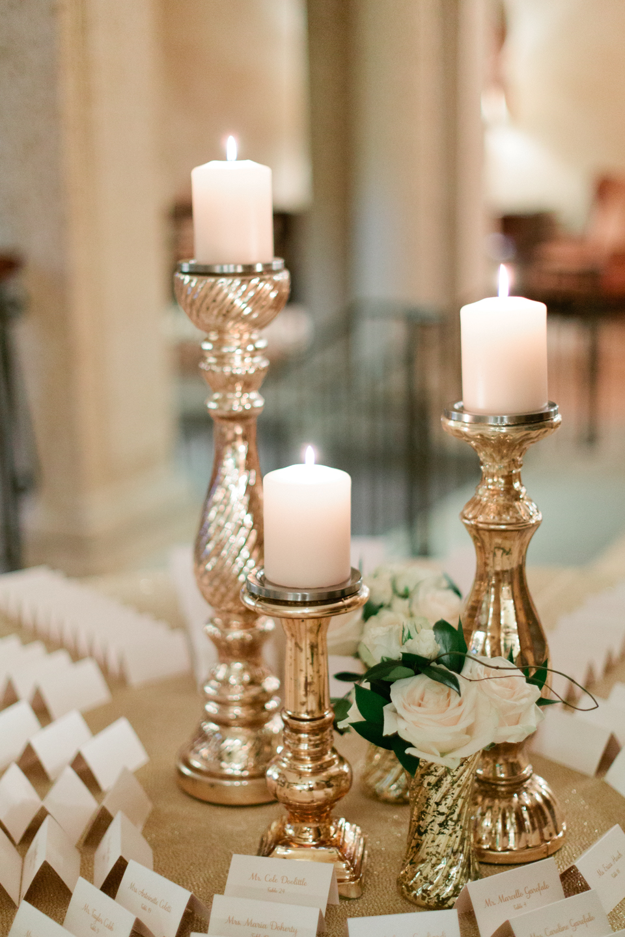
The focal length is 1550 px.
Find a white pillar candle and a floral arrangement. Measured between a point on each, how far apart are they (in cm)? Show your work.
White pillar candle: at (503, 354), depth ≈ 132.2 cm
Floral arrangement: at (439, 695), depth ≈ 124.8 cm
Gap across the image ≈ 28.8 cm
Depth gap = 132.2 - 124.8 = 7.4 cm
Total distance = √(gap across the image² + depth gap²) = √(28.8² + 7.4²) = 29.7 cm
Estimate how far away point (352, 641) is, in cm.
147.3
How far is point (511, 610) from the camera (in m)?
1.390
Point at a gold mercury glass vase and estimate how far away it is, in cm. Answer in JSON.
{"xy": [441, 834], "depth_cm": 129.0}
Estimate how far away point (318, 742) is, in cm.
131.1
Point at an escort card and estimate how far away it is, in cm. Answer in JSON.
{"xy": [283, 881], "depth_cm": 127.1}
